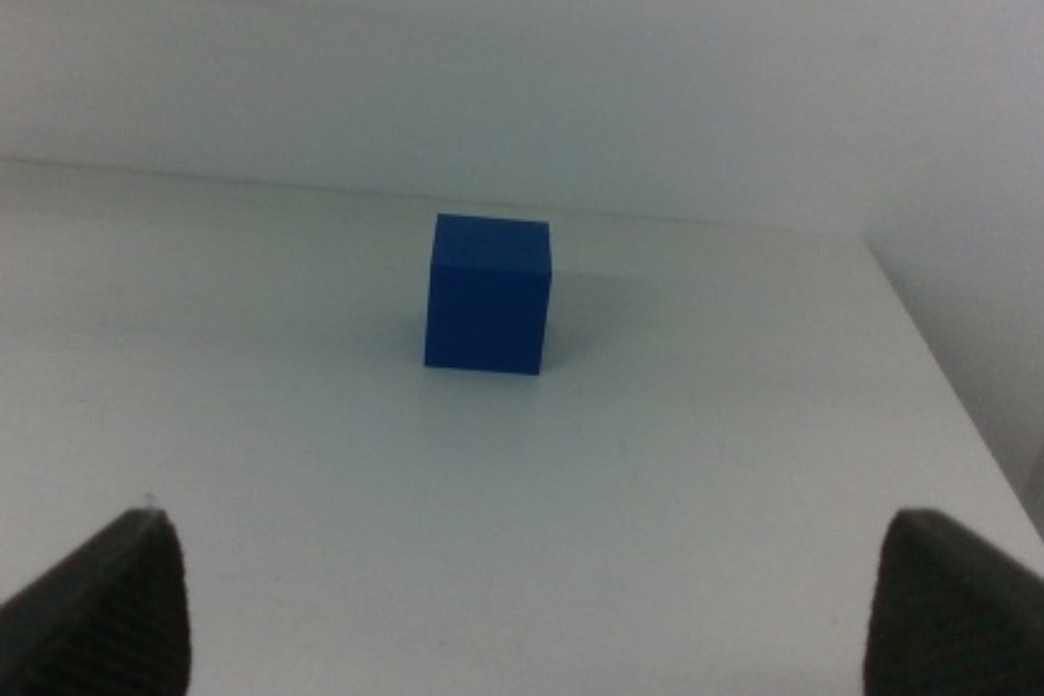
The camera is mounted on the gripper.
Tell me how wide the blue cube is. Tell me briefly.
Close to 5.0 cm.
